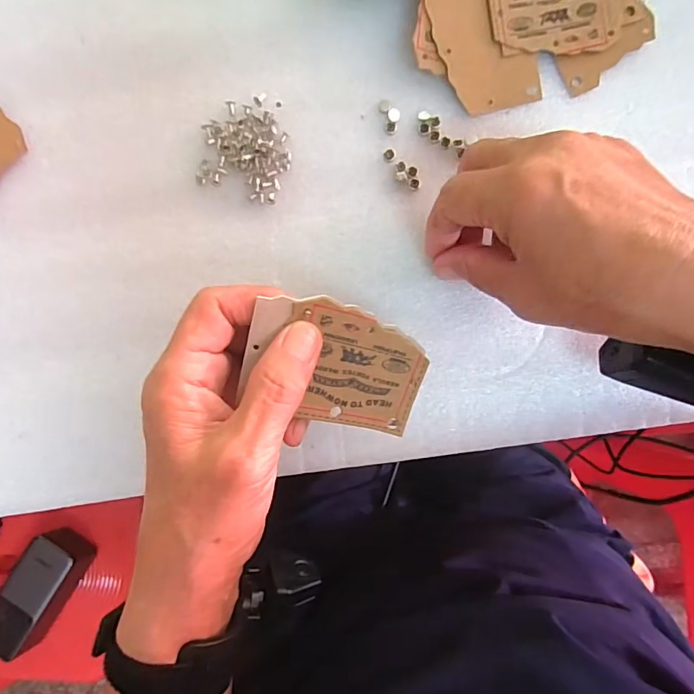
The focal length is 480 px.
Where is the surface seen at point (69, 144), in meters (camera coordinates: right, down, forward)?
(-0.157, -0.113, 0.291)

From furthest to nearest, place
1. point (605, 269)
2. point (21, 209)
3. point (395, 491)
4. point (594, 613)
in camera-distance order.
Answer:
point (395, 491), point (21, 209), point (594, 613), point (605, 269)

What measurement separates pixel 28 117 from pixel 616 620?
1.471 ft

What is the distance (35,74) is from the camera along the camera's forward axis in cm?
29.7

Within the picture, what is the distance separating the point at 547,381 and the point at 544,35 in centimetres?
18.8

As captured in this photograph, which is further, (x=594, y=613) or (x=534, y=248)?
(x=594, y=613)

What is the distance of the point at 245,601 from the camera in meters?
0.236

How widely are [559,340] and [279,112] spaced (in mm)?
202

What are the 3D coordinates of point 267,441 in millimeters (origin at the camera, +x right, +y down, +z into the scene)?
(-30, 37, 182)

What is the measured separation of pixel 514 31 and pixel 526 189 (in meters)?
0.145

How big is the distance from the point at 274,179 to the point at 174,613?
224 mm

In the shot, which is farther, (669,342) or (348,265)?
(348,265)

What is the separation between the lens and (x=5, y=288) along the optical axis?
0.927 feet

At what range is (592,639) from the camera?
246 mm

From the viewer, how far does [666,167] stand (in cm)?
27.4

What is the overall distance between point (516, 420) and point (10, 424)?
28.6 centimetres

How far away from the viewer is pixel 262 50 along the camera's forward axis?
0.958 ft

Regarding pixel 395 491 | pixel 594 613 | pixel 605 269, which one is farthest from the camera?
pixel 395 491

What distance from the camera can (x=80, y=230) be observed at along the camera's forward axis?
0.287m

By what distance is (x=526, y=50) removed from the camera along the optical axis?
0.913 feet

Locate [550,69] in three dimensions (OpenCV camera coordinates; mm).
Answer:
(113, -151, 279)

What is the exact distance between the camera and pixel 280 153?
0.928ft

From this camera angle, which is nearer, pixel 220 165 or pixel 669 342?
pixel 669 342
